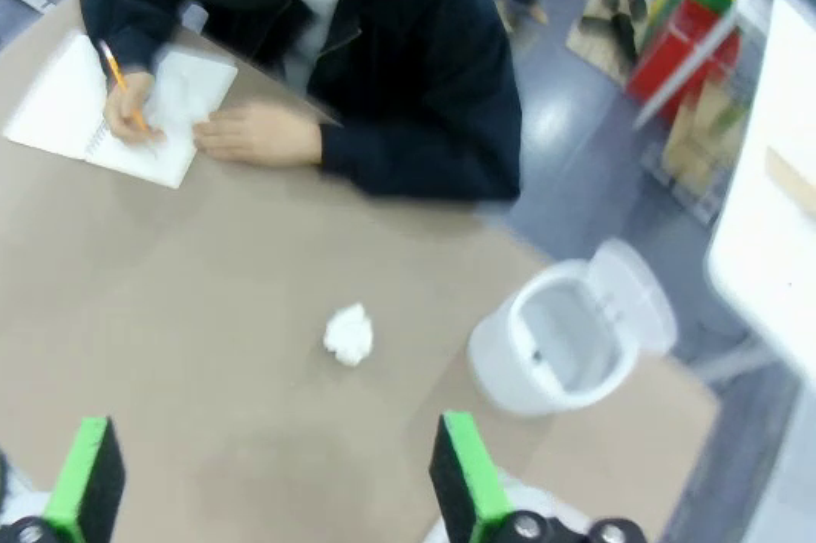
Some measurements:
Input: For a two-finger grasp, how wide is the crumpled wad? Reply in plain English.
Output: Probably around 0.055m.
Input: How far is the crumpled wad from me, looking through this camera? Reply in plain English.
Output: 0.601m.
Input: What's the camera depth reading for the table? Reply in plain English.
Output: It's 0.628m away.
